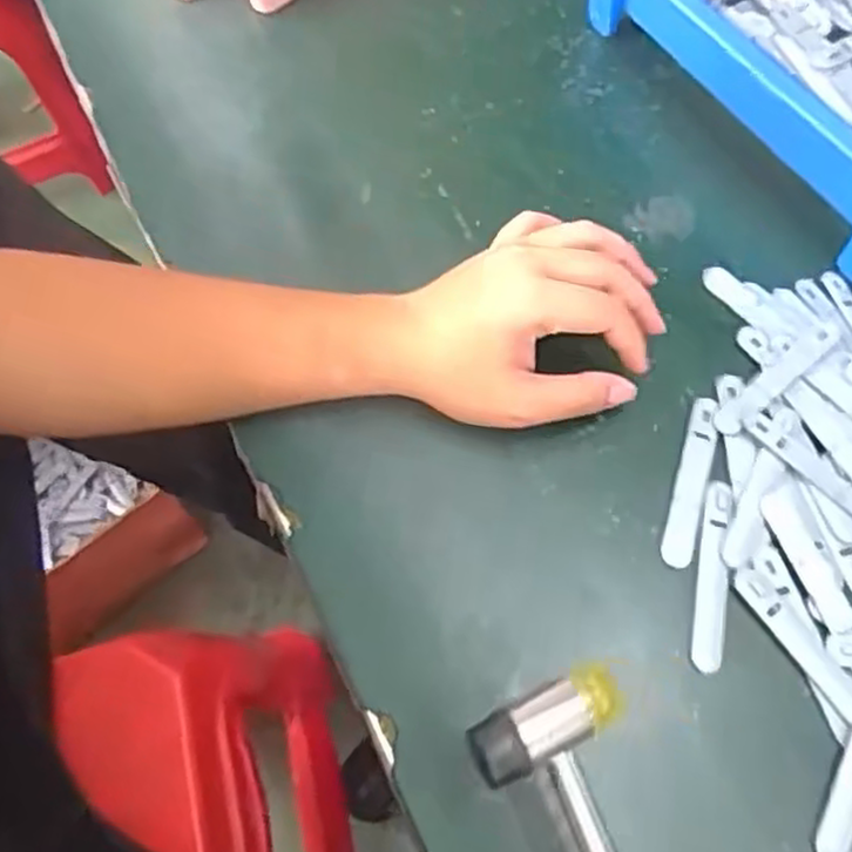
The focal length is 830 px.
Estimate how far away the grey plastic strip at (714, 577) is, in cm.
42.3
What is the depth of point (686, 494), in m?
0.445
